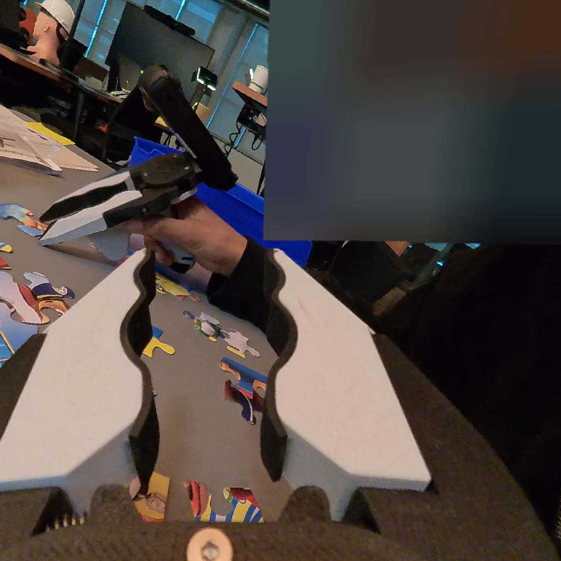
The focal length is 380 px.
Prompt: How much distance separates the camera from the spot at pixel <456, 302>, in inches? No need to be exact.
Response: around 13 inches

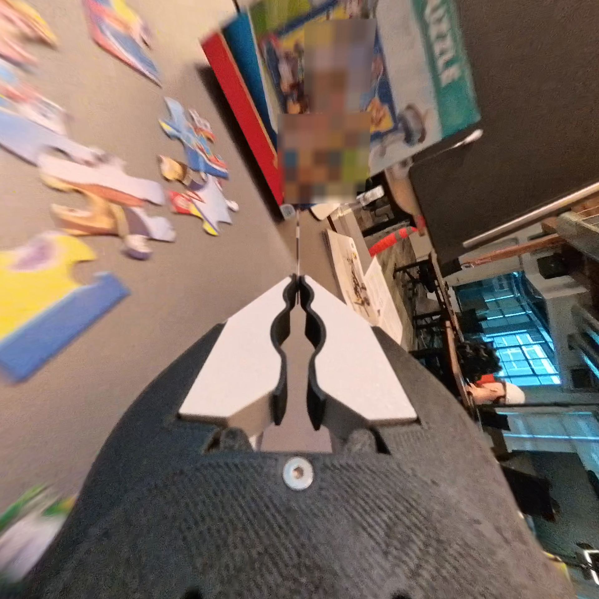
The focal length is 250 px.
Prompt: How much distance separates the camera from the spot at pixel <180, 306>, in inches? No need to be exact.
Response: around 7 inches

